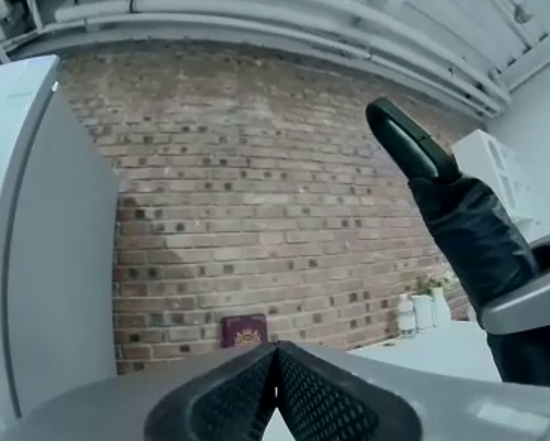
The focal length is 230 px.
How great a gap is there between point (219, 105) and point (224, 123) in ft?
0.401

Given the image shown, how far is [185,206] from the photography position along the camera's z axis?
35.57 inches

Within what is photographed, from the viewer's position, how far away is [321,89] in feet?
4.370

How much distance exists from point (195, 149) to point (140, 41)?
0.952 meters

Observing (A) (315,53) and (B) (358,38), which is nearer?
(B) (358,38)

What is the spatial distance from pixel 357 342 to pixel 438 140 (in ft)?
5.480

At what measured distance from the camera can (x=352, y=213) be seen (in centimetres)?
111.5

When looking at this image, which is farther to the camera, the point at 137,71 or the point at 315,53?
the point at 315,53

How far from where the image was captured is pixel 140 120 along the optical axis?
95.5cm

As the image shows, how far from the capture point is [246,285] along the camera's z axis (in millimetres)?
879

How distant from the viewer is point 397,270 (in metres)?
1.098

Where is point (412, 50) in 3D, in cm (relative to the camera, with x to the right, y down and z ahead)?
(108.8, -136.1, 140.6)

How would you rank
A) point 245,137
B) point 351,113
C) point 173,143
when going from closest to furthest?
point 173,143, point 245,137, point 351,113

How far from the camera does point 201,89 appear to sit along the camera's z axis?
1.092m

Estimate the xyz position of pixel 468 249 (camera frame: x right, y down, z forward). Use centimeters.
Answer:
(15.7, 2.3, 15.1)

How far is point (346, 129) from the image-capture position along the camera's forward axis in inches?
50.34

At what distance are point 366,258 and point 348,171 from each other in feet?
1.546

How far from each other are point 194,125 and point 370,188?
977 mm

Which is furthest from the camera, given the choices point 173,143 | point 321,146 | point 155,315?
point 321,146

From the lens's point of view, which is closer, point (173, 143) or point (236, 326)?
point (236, 326)

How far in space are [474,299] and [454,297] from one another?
145.8 centimetres

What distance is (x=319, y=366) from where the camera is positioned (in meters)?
0.078

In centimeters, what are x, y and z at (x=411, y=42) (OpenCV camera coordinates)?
(103.4, -136.5, 133.2)
